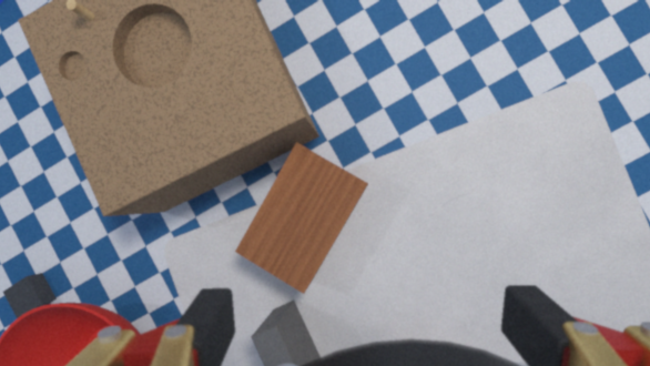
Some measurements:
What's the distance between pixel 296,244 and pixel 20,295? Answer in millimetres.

226

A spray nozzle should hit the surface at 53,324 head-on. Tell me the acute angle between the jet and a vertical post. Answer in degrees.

58

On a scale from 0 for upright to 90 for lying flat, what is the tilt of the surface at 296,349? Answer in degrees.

0

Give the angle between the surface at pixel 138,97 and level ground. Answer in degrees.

0

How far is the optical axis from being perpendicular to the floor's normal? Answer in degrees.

84

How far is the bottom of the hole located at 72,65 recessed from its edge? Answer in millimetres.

5

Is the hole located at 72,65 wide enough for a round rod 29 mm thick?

no

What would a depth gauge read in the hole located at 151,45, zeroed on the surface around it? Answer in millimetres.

11

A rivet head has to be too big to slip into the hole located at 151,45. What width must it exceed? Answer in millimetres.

49

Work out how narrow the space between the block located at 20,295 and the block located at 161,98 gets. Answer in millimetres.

115

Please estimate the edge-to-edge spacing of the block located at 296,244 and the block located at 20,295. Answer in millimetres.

167

